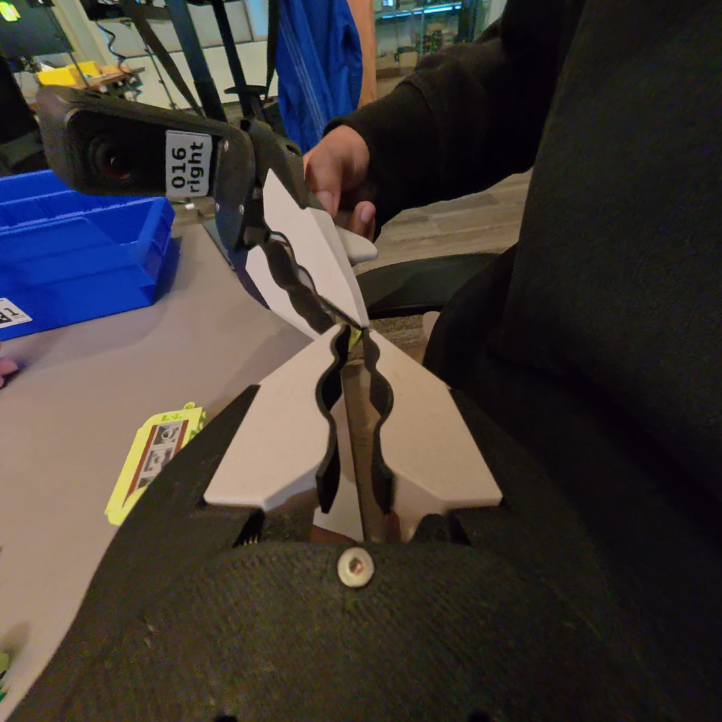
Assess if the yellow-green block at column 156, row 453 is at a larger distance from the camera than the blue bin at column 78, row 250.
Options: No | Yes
No
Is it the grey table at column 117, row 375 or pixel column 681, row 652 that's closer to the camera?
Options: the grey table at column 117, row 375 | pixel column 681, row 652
pixel column 681, row 652
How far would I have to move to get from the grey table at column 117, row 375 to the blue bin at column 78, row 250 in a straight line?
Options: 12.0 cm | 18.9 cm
12.0 cm
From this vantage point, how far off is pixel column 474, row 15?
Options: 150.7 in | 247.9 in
150.7 in
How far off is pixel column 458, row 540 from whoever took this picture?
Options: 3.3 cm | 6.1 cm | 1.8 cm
6.1 cm
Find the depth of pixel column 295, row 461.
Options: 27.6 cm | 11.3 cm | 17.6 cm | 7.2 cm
7.2 cm
